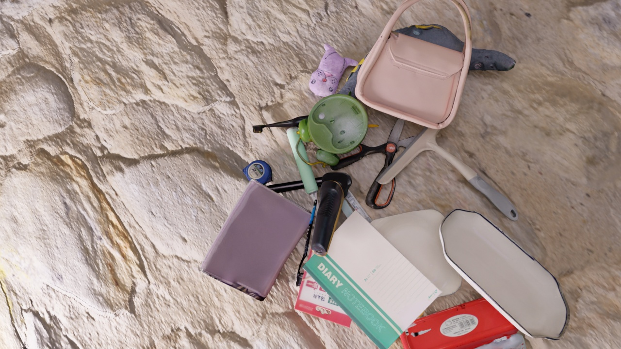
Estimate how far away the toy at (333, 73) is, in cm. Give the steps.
Edges: (339, 54), (315, 95)
True size parallel to the image plane ≈ 9.9 cm
Apparent size = √((339 - 315)² + (95 - 54)²) = 48 px
Focal length ≈ 450 px
Depth = focal length × true size / apparent size = 450 × 9.9 / 48 = 92.8 cm
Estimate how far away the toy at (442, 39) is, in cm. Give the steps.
Edges: (340, 89), (515, 60)
True size parallel to the image plane ≈ 35.2 cm
Apparent size = √((515 - 340)² + (89 - 60)²) = 177 px
Depth = focal length × true size / apparent size = 450 × 35.2 / 177 = 89.5 cm
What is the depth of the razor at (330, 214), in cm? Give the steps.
Edges: (342, 172), (314, 252)
True size parallel to the image plane ≈ 16.0 cm
Apparent size = √((342 - 314)² + (252 - 172)²) = 85 px
Depth = focal length × true size / apparent size = 450 × 16.0 / 85 = 84.7 cm
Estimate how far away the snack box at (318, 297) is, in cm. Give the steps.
Edges: (295, 302), (351, 320)
True size parallel to the image plane ≈ 11.3 cm
Apparent size = √((351 - 295)² + (320 - 302)²) = 59 px
Depth = focal length × true size / apparent size = 450 × 11.3 / 59 = 86.2 cm
